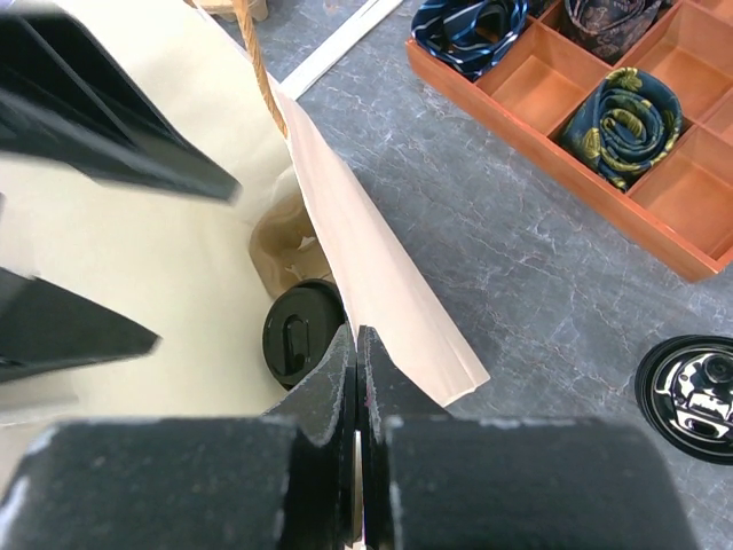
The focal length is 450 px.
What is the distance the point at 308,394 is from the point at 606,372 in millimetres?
376

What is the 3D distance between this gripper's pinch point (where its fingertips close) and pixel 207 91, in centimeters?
22.9

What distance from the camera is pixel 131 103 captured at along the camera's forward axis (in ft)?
0.517

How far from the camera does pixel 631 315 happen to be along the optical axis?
391 millimetres

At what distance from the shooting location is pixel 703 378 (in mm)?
328

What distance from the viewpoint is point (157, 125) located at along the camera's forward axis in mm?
161

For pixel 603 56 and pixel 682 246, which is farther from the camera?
pixel 603 56

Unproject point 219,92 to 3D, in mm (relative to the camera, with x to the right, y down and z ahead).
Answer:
(-98, -125, 302)

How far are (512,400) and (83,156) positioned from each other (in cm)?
37.9

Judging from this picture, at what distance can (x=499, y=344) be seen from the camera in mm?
415

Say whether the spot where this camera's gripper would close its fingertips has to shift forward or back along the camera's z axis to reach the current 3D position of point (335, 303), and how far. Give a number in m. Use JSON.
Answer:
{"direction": "forward", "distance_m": 0.172}

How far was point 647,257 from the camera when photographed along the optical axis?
1.301ft

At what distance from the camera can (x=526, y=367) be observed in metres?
0.405

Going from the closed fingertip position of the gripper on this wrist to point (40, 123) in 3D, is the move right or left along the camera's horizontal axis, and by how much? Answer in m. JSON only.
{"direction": "left", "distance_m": 0.081}

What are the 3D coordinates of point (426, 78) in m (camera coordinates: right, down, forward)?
(0.066, -0.211, 0.475)

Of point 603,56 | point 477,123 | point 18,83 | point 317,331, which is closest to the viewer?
point 18,83

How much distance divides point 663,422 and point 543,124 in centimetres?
28.5

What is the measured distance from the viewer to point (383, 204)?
0.471 m

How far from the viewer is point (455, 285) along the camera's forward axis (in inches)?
17.18

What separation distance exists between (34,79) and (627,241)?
433 mm

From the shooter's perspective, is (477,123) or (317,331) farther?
(477,123)

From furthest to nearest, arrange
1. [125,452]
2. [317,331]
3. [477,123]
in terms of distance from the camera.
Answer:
[477,123]
[317,331]
[125,452]

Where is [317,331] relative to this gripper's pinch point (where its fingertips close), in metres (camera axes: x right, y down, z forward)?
(-0.031, 0.018, 0.167)

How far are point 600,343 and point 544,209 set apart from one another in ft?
0.437

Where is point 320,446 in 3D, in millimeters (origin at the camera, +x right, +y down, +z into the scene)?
(-4, 16, 43)

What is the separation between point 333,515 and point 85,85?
14.7 centimetres

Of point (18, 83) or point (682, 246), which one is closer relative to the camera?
point (18, 83)
